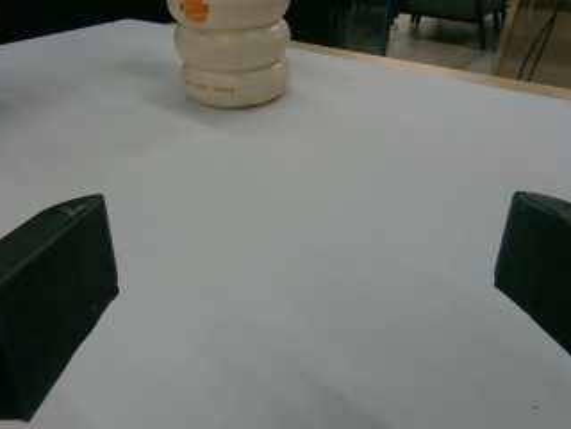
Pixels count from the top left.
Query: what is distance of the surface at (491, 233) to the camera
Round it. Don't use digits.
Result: eight inches
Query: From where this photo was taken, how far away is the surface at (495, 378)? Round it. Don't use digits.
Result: six inches
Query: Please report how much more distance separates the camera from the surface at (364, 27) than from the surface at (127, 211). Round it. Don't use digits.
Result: seventy-five inches
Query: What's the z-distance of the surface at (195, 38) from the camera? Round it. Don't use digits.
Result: twelve inches
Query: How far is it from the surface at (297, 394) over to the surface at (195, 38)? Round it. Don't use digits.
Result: eleven inches
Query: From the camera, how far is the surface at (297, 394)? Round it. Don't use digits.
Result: five inches
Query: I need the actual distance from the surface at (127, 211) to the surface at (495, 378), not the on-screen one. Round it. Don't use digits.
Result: eight inches
